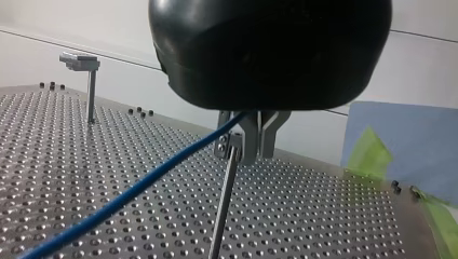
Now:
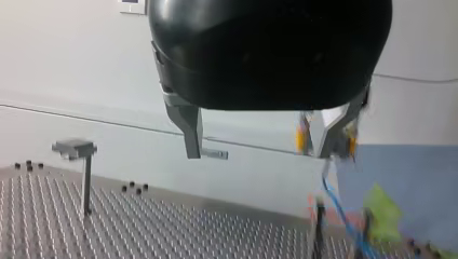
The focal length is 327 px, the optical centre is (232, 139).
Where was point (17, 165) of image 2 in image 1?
[42, 84]
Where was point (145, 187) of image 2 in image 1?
[150, 113]
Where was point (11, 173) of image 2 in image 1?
[35, 88]
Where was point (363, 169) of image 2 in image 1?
[374, 124]
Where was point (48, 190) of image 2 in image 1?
[62, 103]
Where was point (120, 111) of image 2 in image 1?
[148, 56]
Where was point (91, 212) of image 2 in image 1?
[94, 122]
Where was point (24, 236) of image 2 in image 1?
[30, 129]
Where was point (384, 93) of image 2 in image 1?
[413, 51]
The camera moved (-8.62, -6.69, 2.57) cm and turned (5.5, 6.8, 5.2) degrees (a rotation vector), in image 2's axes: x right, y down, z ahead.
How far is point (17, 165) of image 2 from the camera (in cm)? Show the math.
Same point in image 1: (42, 84)
Lens distortion: small
Corrected for the turn = (42, 84) rotated by (-5.5, -6.8, -5.2) degrees = (-15, 133)
Shift in x = -15 − 17 = -32 px
Pixels from centre = -15 − 232 = -247 px
Depth = (focal length × move right − pixels from centre × move ahead) / shift = (327 × (-8.62) − (-247) × 2.57) / (-32) = (-2818.74 − (-634.79)) / (-32) = -2183.95 / (-32) = 68.2 cm
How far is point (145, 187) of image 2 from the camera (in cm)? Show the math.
Same point in image 1: (150, 113)
Lens distortion: small
Corrected for the turn = (150, 113) rotated by (-5.5, -6.8, -5.2) degrees = (107, 154)
Shift in x = 107 − 145 = -38 px
Pixels from centre = 107 − 232 = -125 px
Depth = (focal length × move right − pixels from centre × move ahead) / shift = (327 × (-8.62) − (-125) × 2.57) / (-38) = (-2818.74 − (-321.25)) / (-38) = -2497.49 / (-38) = 65.7 cm
